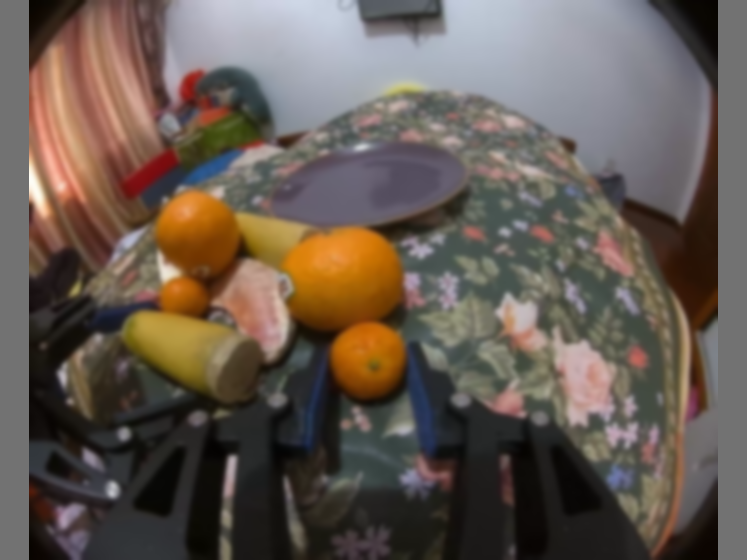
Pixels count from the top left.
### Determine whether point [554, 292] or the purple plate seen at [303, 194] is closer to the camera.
The nearer one is point [554, 292].

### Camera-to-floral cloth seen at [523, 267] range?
The floral cloth seen at [523, 267] sits about 15.2 centimetres away.

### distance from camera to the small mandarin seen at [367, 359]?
Roughly 10.1 centimetres.

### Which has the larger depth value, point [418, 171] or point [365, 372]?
It would be point [418, 171].

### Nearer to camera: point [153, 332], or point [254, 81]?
I'd say point [153, 332].

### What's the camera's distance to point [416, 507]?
Its depth is about 7.5 centimetres.

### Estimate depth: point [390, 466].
8.9 centimetres or so.

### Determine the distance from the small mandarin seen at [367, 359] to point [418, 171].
21.6 centimetres or so.

